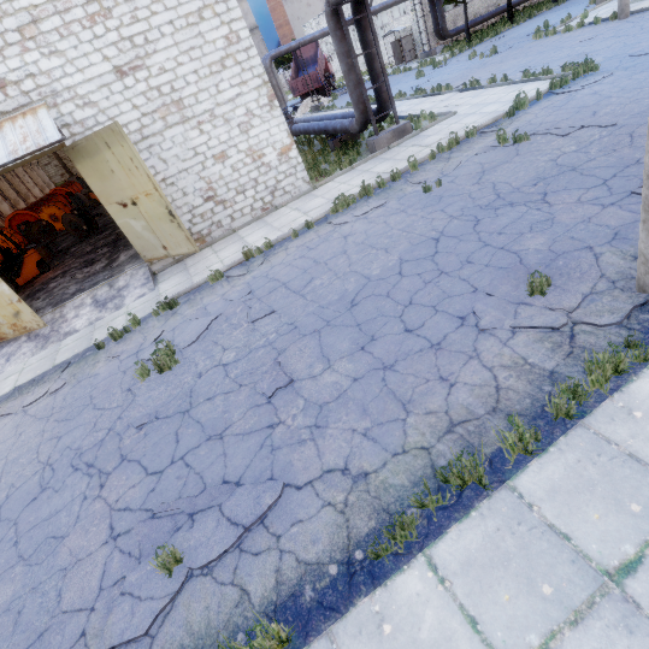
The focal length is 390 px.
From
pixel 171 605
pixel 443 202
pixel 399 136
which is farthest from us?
pixel 399 136

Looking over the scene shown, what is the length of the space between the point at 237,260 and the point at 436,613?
937 cm

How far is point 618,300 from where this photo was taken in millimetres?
4724

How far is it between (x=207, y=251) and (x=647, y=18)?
21.2m

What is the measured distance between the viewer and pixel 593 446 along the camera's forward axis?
3563 millimetres

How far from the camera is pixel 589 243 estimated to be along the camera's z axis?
19.0 feet

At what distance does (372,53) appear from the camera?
13.5 meters

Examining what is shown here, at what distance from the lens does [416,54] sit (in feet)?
124

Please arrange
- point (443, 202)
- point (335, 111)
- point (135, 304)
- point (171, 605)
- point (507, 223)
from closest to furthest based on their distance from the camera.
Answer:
point (171, 605)
point (507, 223)
point (443, 202)
point (135, 304)
point (335, 111)

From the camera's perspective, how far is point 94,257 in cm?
1717

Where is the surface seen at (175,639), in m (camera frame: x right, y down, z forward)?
(-1.38, 2.93, 3.76)

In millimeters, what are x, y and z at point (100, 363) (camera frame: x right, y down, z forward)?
(-5192, 875, 9241)

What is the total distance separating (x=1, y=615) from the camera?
4.77m

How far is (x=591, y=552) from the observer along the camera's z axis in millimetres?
2986

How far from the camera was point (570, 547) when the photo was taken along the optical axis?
3.06 metres

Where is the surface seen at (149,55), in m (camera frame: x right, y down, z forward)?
(-5.01, -7.76, 11.07)

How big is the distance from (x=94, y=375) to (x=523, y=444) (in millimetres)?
8735

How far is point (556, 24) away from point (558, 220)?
26.4m

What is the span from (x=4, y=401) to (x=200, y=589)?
27.1 feet

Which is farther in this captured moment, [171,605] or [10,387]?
[10,387]

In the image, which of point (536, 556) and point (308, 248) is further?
point (308, 248)

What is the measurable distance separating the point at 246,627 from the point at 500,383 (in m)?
3.56
